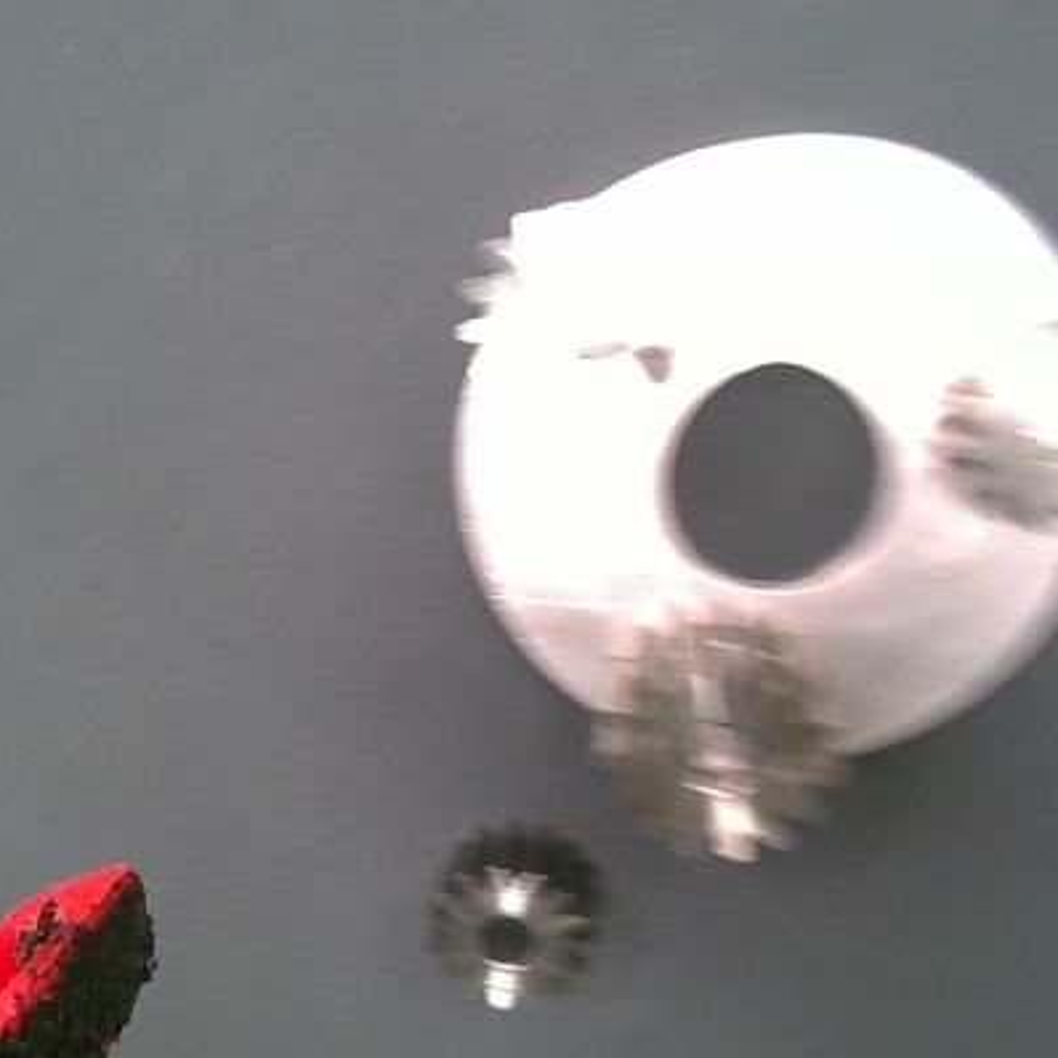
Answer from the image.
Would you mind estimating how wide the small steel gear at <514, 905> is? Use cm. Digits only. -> 4.4
